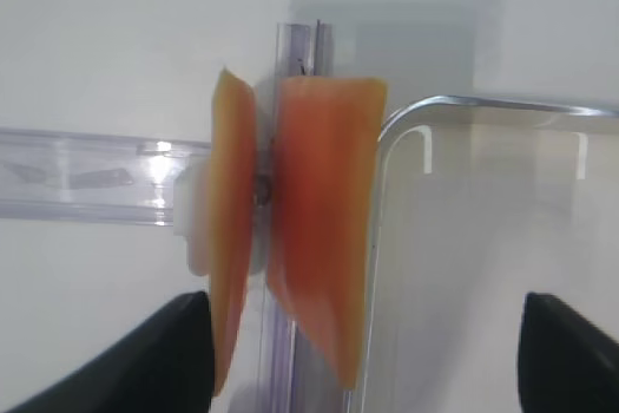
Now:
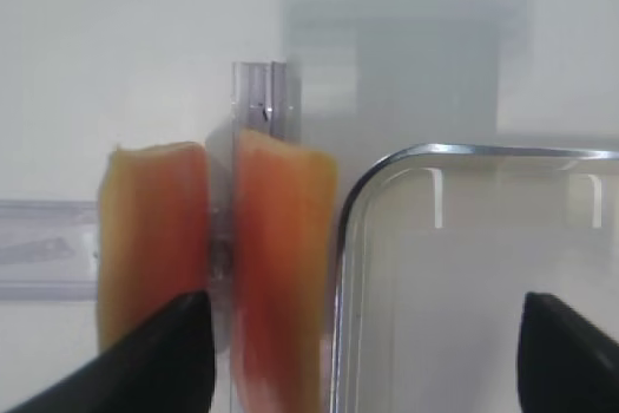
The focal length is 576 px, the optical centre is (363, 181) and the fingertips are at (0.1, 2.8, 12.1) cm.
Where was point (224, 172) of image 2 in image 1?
[266, 118]
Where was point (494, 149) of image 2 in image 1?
[495, 102]
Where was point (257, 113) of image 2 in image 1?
[296, 67]
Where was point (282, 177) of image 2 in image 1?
[338, 104]
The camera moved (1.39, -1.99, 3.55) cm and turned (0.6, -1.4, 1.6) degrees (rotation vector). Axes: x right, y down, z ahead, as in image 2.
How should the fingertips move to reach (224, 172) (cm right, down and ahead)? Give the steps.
Match in image 1: (266, 118)
Lens distortion: small
Corrected for the turn = (266, 118) rotated by (-0.6, 1.4, -1.6) degrees = (279, 127)
Disparity in x = 279 − 224 = 55 px
Pixels from centre = 279 − 363 = -84 px
Depth = (focal length × move right − pixels from centre × move ahead) ÷ disparity = (576 × 1.39 − (-84) × 3.55) ÷ 55 = (800.64 − (-298.2)) ÷ 55 = 1098.84 ÷ 55 = 20.0 cm
Right of the camera = (x − centre x) × depth ÷ focal length = (224 − 363) × 20.0 ÷ 576 = -4.8 cm
Down from the camera = (y − centre y) × depth ÷ focal length = (172 − 181) × 20.0 ÷ 576 = -0.3 cm
From the fingertips = (right, down, depth) − fingertips = (-4.8, -0.3, 20.0) − (0.1, 2.8, 12.1) = (-4.9, -3.1, 7.9) cm
Between the fingers? no
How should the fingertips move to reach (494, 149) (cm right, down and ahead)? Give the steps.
Match in image 1: (495, 102)
Lens distortion: small
Corrected for the turn = (495, 102) rotated by (-0.6, 1.4, -1.6) degrees = (508, 104)
Disparity in y = 104 − 149 = -45 px
Pixels from centre = 104 − 181 = -77 px
Depth = (focal length × move down − pixels from centre × move ahead) ÷ disparity = (576 × (-1.99) − (-77) × 3.55) ÷ (-45) = (-1146.24 − (-273.35)) ÷ (-45) = -872.89 ÷ (-45) = 19.4 cm
Right of the camera = (x − centre x) × depth ÷ focal length = (494 − 363) × 19.4 ÷ 576 = 4.4 cm
Down from the camera = (y − centre y) × depth ÷ focal length = (149 − 181) × 19.4 ÷ 576 = -1.1 cm
From the fingertips = (right, down, depth) − fingertips = (4.4, -1.1, 19.4) − (0.1, 2.8, 12.1) = (4.3, -3.9, 7.3) cm
Between the fingers? no
